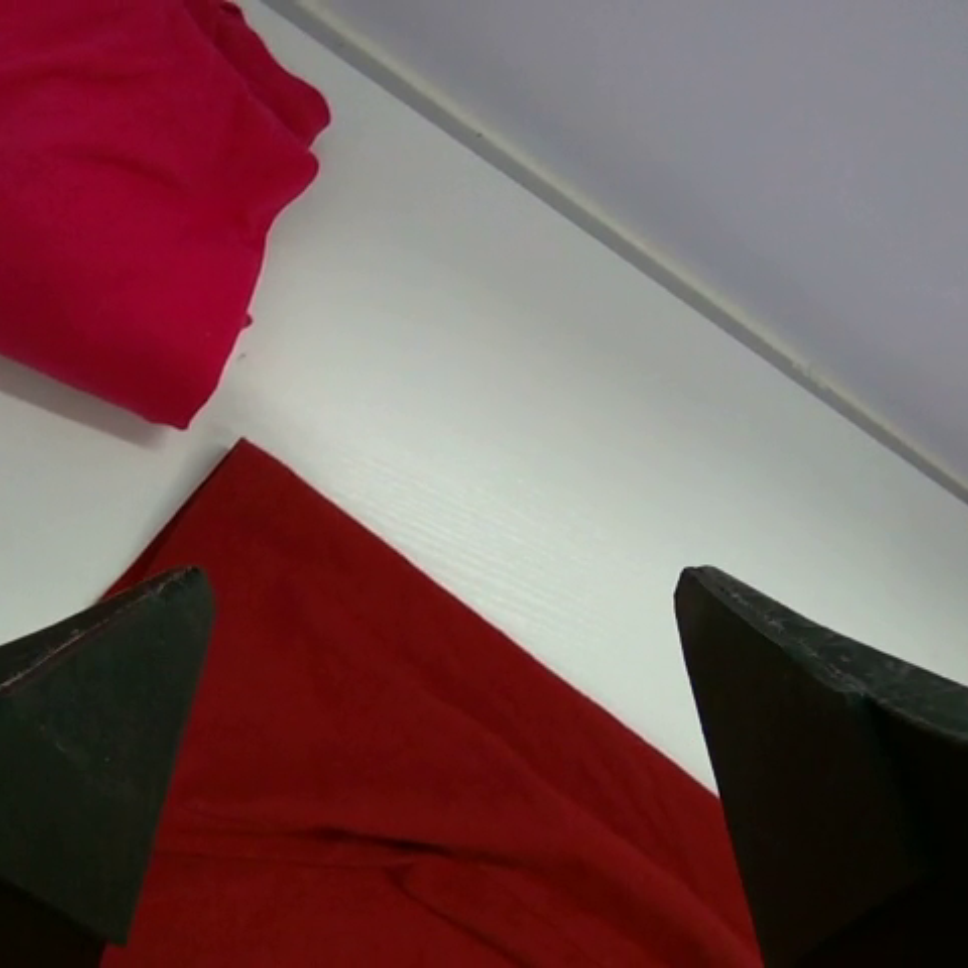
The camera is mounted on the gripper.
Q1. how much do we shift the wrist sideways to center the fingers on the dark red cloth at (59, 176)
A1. The left/right displacement of the dark red cloth at (59, 176) relative to the tool tip is 0.124 m left.

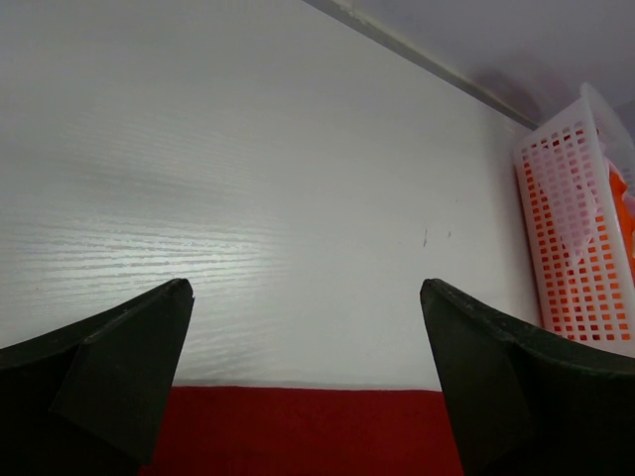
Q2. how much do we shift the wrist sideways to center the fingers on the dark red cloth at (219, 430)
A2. The left/right displacement of the dark red cloth at (219, 430) relative to the tool tip is 0.042 m left.

